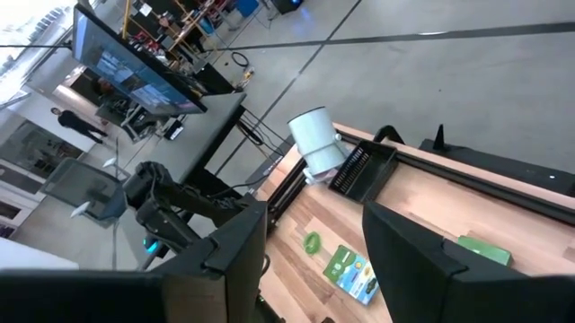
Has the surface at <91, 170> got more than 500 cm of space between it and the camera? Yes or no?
no
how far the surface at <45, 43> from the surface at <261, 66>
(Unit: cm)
Straight line: 339 cm.
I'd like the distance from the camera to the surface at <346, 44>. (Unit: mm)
Roughly 3013 mm.
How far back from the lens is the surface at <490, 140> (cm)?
Roughly 146 cm from the viewpoint.
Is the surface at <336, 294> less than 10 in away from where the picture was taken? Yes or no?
no
